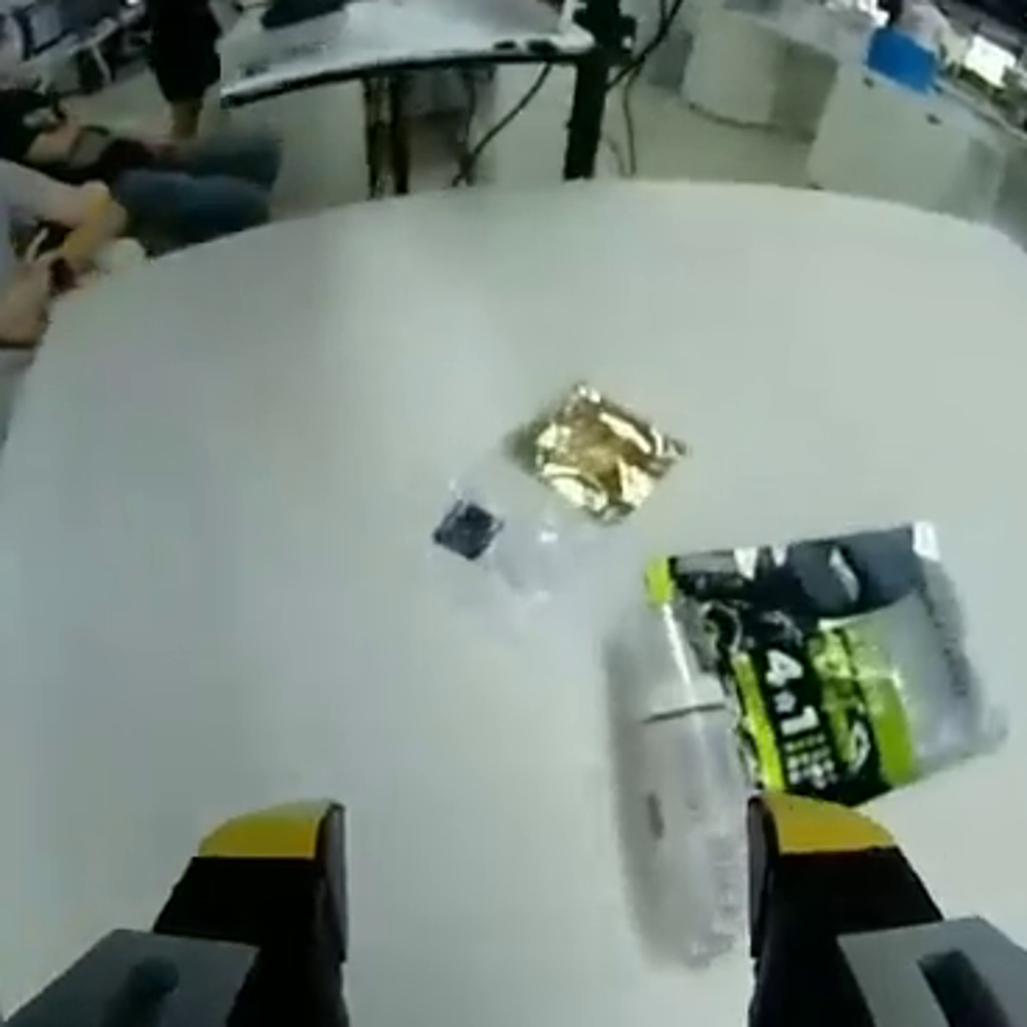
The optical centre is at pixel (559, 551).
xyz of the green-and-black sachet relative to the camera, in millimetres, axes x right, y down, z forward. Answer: [125, 50, 219]
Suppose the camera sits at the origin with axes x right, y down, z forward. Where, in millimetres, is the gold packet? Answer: [26, -43, 268]
